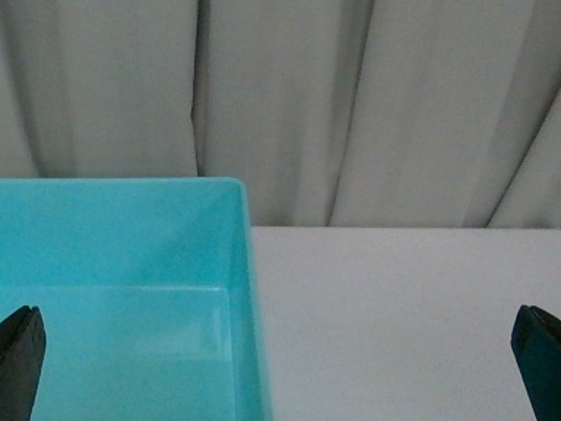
(1) Tell me the distance between the camera and the point at 465,246. Use inches. Reply in plain English.
Solution: Roughly 22.5 in.
(2) Tell me the distance between the camera and the point at 252,307. Use inches. Reply in plain English.
Solution: Roughly 12.6 in.
(3) Tell me the distance between the camera and the point at 259,316. Use inches. Reply in plain English.
Solution: Roughly 12.3 in.
(4) Tell me the distance between the camera and the point at 91,329. Use inches. Reply in plain English.
Solution: Roughly 17.2 in.
(5) Tell me the distance between the camera and the point at 176,76. Use inches. Reply in plain English.
Solution: Roughly 17.9 in.
